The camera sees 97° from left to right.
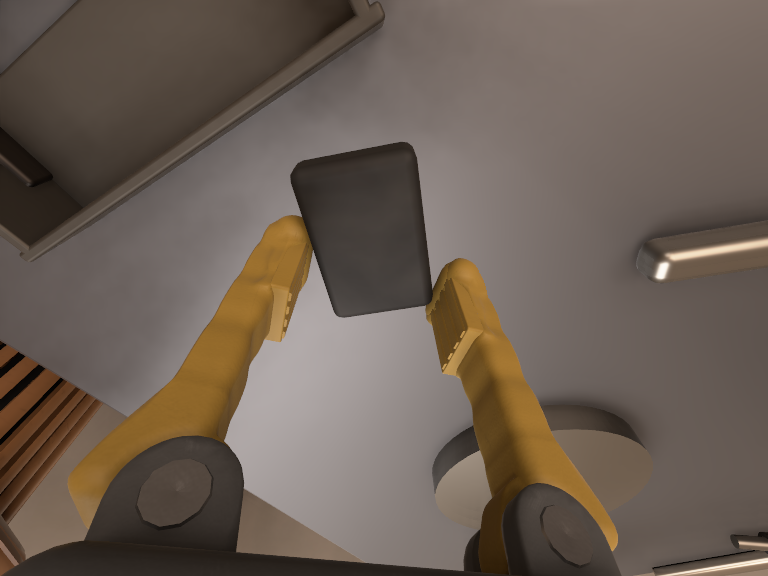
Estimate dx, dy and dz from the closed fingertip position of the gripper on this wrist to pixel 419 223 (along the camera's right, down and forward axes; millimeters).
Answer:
(16, -15, -23)

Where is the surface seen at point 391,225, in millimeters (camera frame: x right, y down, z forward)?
(2, -21, 112)

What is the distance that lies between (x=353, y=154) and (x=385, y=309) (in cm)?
5.7

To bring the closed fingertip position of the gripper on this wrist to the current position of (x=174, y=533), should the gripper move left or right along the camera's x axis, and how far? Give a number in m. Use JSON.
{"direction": "left", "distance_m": 0.024}

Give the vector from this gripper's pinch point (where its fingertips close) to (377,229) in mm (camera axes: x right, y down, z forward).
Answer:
(2, -13, -23)

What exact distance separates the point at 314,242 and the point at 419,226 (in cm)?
3.6

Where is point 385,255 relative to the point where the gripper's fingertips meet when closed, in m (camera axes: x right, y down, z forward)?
(0.004, -0.005, -0.017)

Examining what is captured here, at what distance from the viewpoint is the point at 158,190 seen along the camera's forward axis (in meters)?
0.233

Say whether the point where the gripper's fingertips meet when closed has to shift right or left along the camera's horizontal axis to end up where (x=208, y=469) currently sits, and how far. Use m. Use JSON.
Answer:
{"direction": "left", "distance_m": 0.023}

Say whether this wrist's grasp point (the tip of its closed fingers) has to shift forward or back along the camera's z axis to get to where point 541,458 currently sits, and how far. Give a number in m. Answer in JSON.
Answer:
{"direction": "back", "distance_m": 0.061}

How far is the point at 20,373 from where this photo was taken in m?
0.523

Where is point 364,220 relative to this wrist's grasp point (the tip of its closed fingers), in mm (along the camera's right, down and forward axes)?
(-2, -16, -25)

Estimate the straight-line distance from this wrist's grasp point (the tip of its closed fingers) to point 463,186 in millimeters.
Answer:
132

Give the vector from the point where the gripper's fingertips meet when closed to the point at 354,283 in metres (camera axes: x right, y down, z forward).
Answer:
(-0.007, 0.005, -0.010)

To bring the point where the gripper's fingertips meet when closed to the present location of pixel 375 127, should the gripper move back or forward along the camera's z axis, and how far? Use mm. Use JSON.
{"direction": "forward", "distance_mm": 77}

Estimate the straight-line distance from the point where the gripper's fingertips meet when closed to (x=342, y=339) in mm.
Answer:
190

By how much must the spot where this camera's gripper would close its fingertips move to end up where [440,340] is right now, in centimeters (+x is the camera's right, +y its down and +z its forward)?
(2.4, 2.5, -1.3)

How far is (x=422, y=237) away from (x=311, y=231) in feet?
0.122

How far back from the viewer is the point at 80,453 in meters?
1.346

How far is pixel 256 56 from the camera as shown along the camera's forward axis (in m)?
0.187
